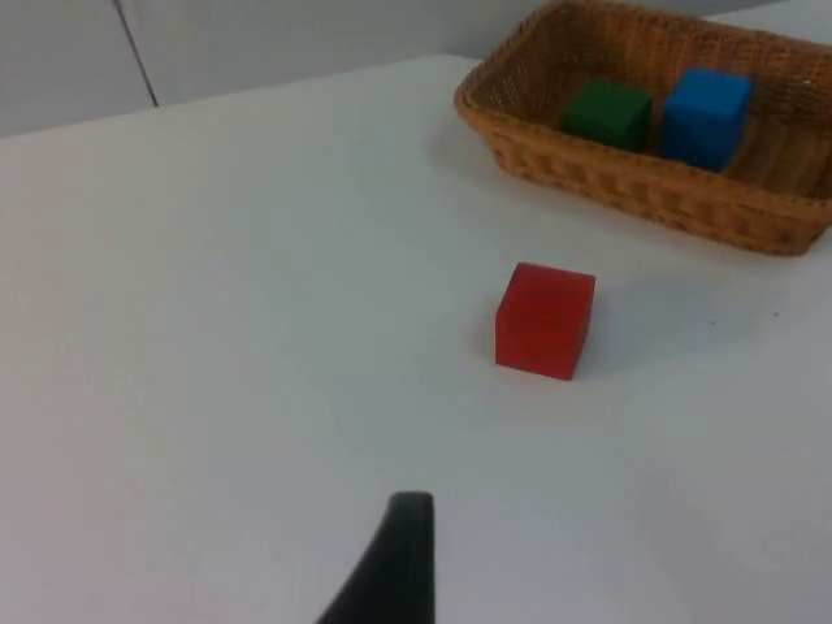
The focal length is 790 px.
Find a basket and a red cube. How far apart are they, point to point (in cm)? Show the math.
Basket: at (624, 181), depth ≈ 56.2 cm
Red cube: at (545, 319), depth ≈ 46.7 cm
Offset in the image plane ≈ 12.0 cm
Depth offset = 56.2 − 46.7 = 9.5 cm
Distance = √(offset in the image plane² + depth offset²) = √(12.0² + 9.5²) = 15.3 cm
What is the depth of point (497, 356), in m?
0.504
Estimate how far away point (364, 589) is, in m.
0.085
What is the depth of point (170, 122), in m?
0.722
